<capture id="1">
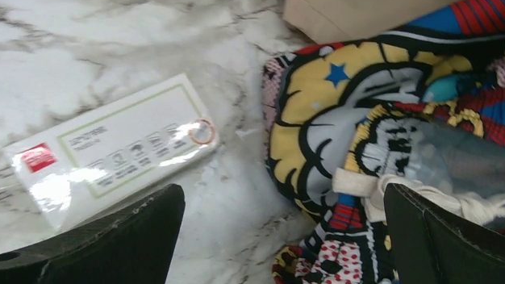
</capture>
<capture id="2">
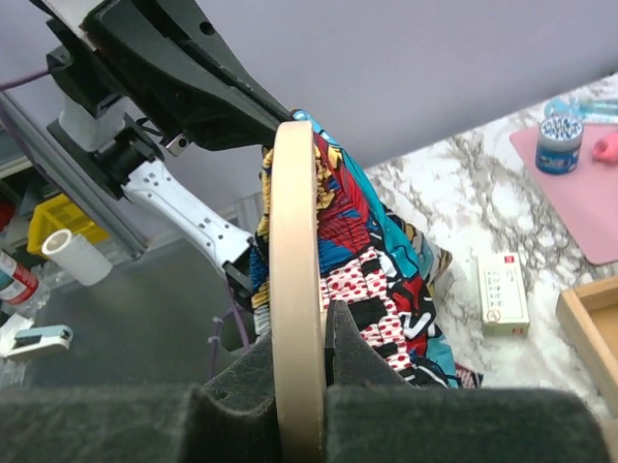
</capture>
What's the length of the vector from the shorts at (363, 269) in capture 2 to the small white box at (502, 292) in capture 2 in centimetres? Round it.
41 centimeters

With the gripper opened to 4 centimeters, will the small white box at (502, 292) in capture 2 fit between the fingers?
no

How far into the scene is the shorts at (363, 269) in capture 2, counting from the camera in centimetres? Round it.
23 centimeters

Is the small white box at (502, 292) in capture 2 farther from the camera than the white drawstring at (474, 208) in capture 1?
yes

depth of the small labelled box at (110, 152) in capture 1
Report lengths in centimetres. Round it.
20 centimeters

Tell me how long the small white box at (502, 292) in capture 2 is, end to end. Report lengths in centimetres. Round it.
12 centimeters

